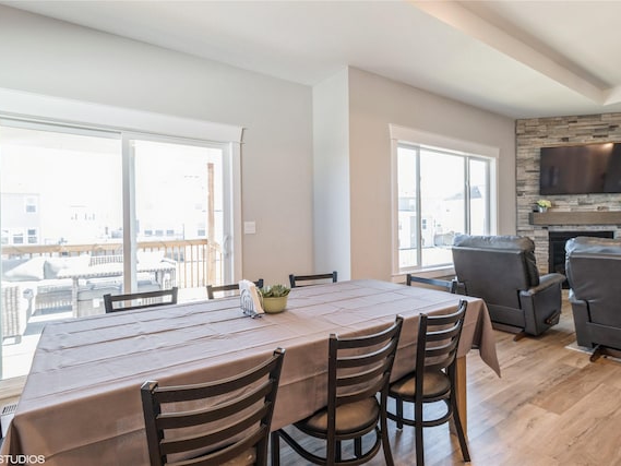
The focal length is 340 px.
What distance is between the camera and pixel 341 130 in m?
3.69

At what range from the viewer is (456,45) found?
3.17 metres

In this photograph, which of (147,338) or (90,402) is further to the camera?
(147,338)

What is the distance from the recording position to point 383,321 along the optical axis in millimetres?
1754

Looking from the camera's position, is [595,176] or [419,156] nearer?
[419,156]

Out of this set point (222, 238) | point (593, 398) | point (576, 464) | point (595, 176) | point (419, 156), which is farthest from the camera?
point (595, 176)

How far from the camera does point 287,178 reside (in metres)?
3.87

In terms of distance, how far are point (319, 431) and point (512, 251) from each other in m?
2.85

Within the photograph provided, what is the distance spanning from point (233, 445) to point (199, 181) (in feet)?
9.16

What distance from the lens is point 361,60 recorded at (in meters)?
3.48

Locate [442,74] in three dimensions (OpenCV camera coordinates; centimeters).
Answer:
(148, -178, 384)

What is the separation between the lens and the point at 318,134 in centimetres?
399

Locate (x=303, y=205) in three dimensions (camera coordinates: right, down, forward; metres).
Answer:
(-0.08, -0.32, 4.00)

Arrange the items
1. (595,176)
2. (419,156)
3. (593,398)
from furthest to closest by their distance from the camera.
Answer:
(595,176)
(419,156)
(593,398)

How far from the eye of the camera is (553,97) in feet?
15.5

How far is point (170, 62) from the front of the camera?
3.15 metres

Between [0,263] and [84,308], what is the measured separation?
695 mm

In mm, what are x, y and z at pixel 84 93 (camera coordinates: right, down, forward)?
(-1851, -1143, 2762)

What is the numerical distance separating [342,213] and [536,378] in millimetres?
2235

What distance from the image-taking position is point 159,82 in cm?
310

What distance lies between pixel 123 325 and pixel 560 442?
2496mm

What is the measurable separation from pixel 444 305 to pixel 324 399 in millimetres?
964

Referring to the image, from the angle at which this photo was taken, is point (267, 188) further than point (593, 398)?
Yes
